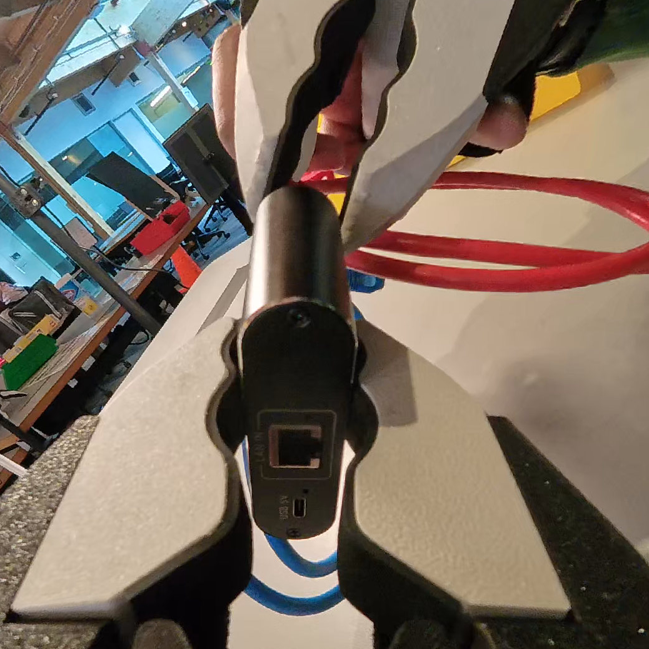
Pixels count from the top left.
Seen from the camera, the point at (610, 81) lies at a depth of 431 mm.
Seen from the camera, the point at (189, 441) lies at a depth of 85 mm.
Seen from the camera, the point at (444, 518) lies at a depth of 73 mm.
